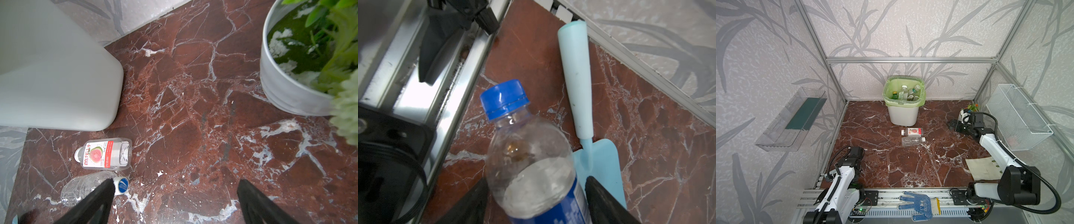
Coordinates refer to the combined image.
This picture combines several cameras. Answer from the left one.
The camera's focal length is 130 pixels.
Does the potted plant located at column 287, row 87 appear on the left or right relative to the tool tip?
right
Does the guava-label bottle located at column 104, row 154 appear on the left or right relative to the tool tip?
left
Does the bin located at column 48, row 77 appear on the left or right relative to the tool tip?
left
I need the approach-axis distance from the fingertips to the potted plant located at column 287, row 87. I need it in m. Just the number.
0.052
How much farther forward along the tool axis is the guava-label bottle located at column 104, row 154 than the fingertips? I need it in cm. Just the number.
14.6
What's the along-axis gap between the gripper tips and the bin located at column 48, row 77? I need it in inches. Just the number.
5.8
